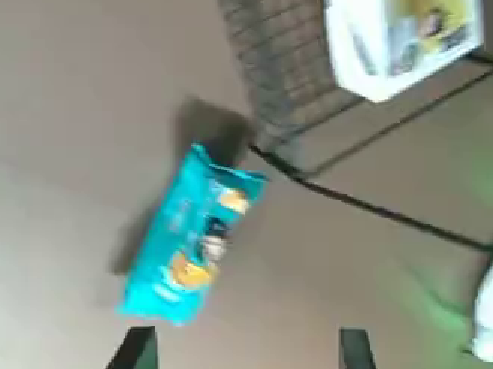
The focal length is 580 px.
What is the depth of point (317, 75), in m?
0.396
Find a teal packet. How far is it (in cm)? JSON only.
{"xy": [209, 197], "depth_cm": 34.8}
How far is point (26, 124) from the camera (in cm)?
31.6
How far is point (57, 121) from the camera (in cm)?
32.4
